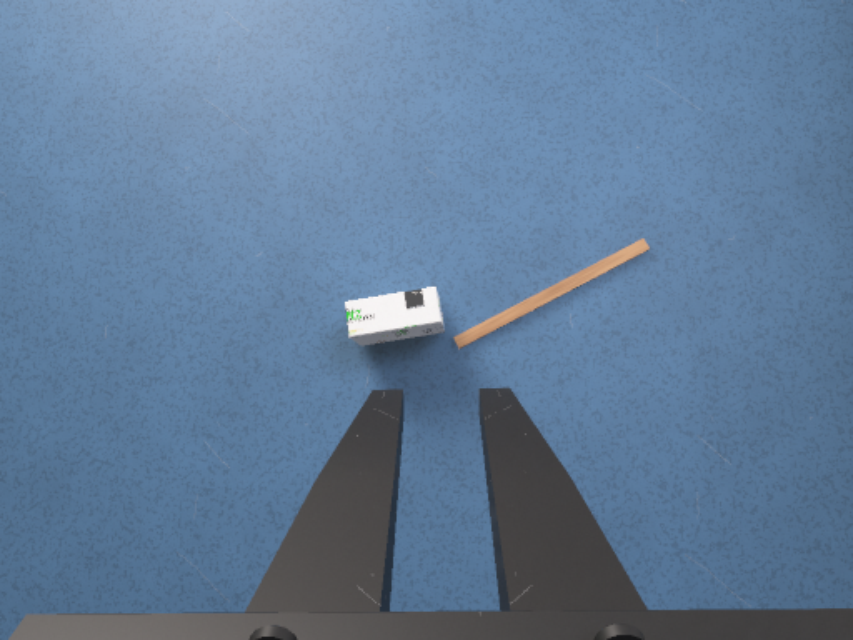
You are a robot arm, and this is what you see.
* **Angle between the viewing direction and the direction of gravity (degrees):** 11
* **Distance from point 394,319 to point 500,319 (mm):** 95
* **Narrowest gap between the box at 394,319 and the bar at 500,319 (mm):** 9
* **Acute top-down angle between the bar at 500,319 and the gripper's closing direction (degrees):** 26
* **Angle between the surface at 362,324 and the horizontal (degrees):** 1
